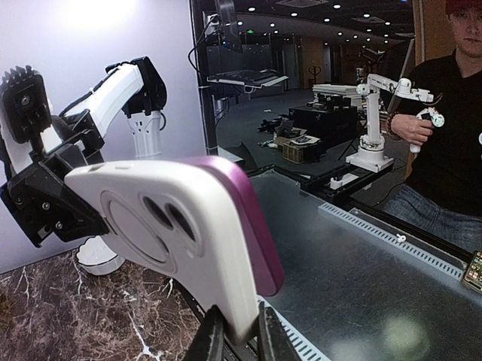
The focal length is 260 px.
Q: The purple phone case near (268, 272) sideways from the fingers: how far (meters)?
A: Right: 0.010 m
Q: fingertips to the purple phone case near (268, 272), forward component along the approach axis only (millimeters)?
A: Roughly 10 mm
